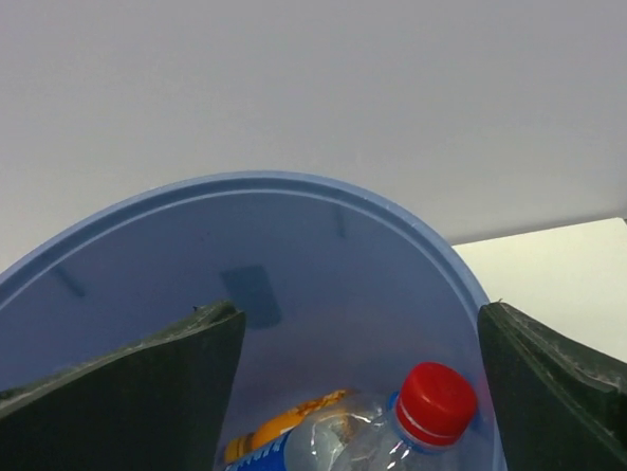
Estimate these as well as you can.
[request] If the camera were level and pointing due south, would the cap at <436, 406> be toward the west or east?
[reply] West
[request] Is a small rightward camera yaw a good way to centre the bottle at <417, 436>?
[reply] Yes
